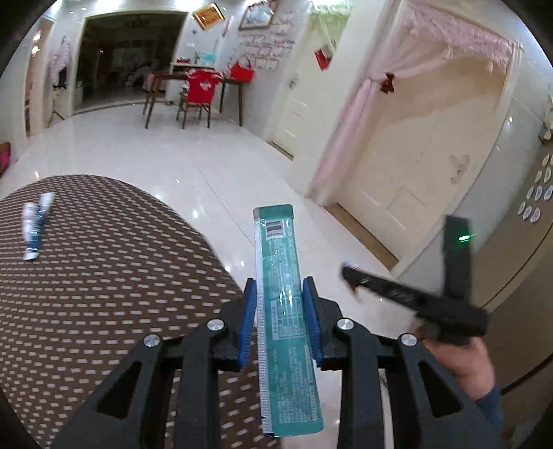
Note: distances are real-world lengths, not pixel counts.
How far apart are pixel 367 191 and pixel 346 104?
0.797 meters

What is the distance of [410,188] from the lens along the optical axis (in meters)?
1.474

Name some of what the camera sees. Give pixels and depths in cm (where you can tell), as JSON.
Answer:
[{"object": "brown patterned table", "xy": [104, 276]}, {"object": "long green wrapper", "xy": [282, 297], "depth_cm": 11.3}]

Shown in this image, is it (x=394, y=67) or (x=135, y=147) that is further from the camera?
(x=135, y=147)

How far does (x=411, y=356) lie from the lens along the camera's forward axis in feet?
0.179

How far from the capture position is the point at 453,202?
1.059m

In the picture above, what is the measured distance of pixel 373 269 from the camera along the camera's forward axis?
1.483 metres

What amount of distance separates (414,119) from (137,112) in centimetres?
385.6

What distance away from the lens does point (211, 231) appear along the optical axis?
1262 mm

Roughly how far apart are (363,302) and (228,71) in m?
3.563

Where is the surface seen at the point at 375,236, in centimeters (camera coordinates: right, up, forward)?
(89.9, -4.7, 182.9)

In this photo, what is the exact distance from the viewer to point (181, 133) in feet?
7.531

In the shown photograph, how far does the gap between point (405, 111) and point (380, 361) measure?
73.39 inches

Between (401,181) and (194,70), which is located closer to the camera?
(401,181)

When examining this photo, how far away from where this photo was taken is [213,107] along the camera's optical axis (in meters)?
3.505

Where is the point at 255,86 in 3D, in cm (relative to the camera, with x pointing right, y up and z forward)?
(-32.8, 216.7, 264.4)

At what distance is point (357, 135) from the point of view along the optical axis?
1488mm

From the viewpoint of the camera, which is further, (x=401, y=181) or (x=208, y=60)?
(x=208, y=60)
